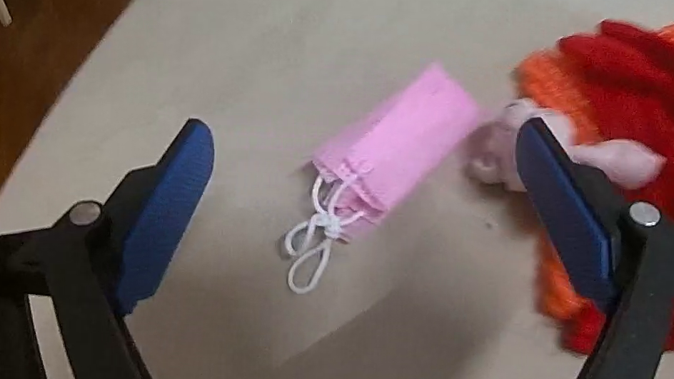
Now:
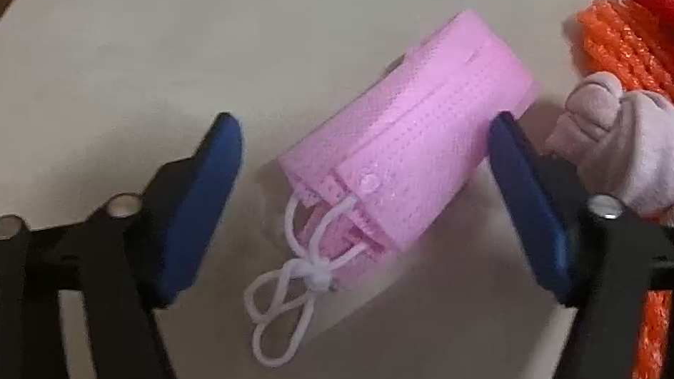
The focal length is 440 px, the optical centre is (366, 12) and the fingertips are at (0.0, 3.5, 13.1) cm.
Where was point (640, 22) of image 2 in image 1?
[569, 65]
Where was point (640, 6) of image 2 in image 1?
[565, 53]
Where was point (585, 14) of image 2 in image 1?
[526, 62]
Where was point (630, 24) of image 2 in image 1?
[560, 66]
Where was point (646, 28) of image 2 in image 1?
[574, 68]
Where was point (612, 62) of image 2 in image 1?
[539, 93]
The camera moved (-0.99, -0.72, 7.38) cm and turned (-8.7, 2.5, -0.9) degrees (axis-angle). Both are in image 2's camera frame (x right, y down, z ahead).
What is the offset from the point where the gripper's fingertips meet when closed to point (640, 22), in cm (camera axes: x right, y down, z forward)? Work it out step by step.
Match in image 1: (569, 65)
Lens distortion: too large to triangulate
Depth by eye ≈ 14.1 cm
Right of the camera ≈ 10.2 cm
Down from the camera ≈ 0.4 cm
Offset = (right, down, depth) - fingertips = (10.2, 0.4, 14.1) - (0.0, 3.5, 13.1) = (10.2, -3.1, 1.0) cm
Is that point where the fingertips would close? no
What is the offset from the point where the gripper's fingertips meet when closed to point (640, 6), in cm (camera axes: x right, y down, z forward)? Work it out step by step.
Match in image 1: (565, 53)
Lens distortion: too large to triangulate
Depth by eye ≈ 14.4 cm
Right of the camera ≈ 10.4 cm
Down from the camera ≈ -0.2 cm
Offset = (right, down, depth) - fingertips = (10.4, -0.2, 14.4) - (0.0, 3.5, 13.1) = (10.4, -3.7, 1.3) cm
Is that point where the fingertips would close? no
